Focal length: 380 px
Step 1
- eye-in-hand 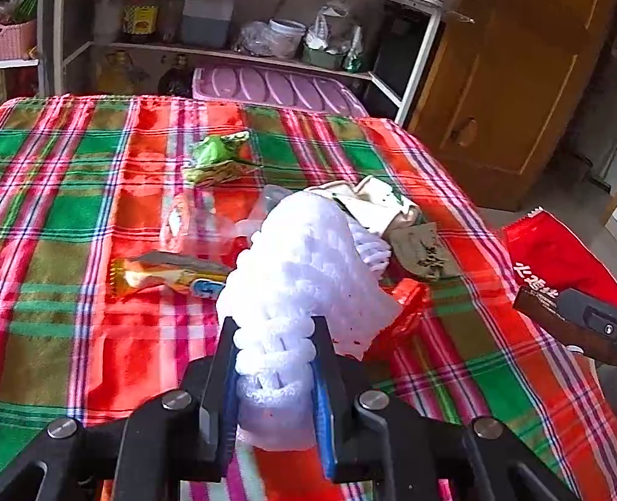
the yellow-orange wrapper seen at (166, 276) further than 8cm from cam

Yes

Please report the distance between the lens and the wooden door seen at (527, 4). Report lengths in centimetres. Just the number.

93.0

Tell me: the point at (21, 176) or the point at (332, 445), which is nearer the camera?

point at (332, 445)

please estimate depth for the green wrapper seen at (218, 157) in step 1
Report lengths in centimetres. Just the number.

29.4

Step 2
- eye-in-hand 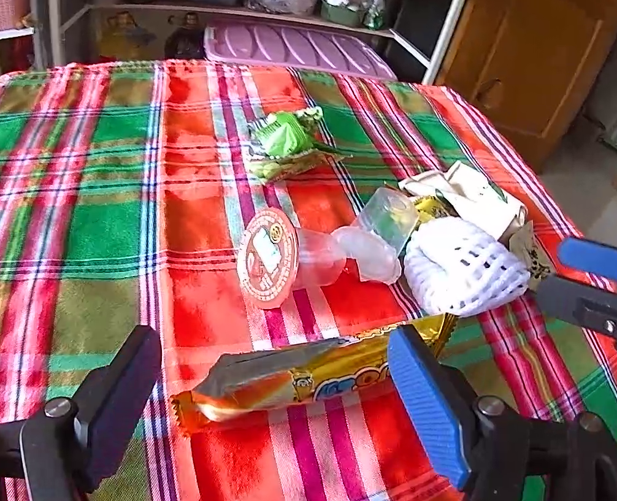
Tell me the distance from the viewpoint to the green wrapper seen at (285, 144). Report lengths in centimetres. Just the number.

22.8

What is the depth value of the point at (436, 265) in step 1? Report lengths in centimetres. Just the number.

30.8

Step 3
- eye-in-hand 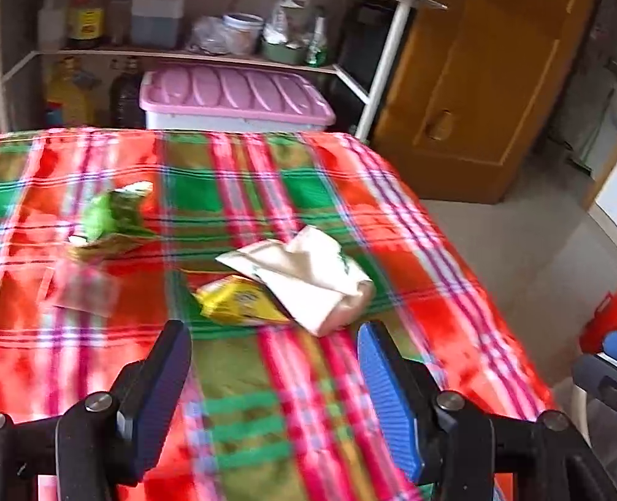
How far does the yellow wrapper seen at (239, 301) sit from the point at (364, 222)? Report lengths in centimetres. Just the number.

16.9

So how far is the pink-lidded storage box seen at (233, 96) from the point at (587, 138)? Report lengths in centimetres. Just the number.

352.0

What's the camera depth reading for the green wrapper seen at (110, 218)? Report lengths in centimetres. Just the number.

21.5

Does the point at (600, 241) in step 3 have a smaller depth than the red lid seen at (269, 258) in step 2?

No

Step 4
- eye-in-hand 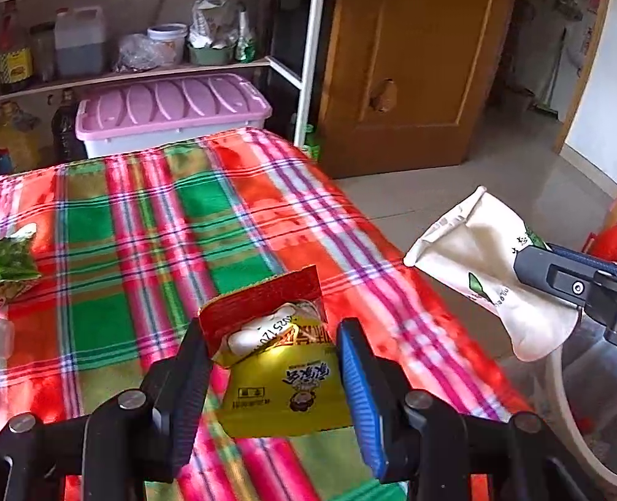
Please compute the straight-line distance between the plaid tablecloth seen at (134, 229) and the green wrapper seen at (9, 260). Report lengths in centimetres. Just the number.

11.2

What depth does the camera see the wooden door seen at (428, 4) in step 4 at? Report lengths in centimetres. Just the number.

100.2

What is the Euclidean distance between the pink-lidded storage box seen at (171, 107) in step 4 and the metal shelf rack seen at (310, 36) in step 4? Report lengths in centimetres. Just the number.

41.8

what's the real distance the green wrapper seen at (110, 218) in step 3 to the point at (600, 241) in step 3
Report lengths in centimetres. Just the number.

255.1

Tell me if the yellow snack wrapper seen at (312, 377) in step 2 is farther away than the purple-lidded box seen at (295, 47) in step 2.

No

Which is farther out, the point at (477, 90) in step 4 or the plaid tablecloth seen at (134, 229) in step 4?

point at (477, 90) in step 4

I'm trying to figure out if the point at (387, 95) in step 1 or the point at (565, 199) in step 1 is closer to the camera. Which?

point at (387, 95) in step 1

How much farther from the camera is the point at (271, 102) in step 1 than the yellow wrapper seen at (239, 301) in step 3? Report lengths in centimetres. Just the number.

78.5

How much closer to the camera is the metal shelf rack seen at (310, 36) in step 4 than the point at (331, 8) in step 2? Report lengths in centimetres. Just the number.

14.6

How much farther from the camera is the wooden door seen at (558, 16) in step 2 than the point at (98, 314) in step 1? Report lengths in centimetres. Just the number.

72.3

